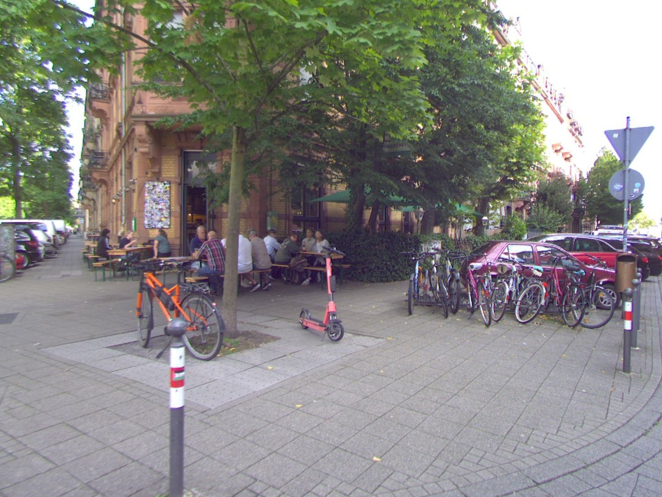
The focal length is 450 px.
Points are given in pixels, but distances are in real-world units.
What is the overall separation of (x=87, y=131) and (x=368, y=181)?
109 feet

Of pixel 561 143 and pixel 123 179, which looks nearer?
pixel 123 179

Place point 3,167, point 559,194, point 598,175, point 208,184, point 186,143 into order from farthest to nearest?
point 598,175 → point 559,194 → point 3,167 → point 186,143 → point 208,184

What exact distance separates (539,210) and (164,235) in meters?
31.8

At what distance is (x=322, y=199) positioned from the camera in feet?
50.4

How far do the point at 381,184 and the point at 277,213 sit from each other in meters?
5.17

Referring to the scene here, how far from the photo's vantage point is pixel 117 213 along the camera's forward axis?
67.5ft

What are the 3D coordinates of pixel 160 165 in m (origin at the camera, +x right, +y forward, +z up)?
(-5.23, 14.07, 2.45)

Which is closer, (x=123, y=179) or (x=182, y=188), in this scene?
(x=182, y=188)

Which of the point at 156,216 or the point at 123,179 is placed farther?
the point at 123,179

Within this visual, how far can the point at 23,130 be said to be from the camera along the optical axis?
3342cm

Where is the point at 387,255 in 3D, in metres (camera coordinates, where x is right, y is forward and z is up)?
(1.55, 12.31, -0.18)

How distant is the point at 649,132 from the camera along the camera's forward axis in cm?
821

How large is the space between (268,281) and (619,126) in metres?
7.79

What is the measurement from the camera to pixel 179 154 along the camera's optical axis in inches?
555

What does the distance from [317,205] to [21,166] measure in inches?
929

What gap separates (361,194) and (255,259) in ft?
12.4

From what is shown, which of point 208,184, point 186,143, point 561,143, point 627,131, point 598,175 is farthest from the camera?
point 598,175

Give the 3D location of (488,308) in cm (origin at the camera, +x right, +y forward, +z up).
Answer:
(253, 717, -92)

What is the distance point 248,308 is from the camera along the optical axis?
8.00 metres

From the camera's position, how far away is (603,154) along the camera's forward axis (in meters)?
60.7

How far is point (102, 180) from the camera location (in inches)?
1045

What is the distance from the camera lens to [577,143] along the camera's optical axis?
66.7 metres
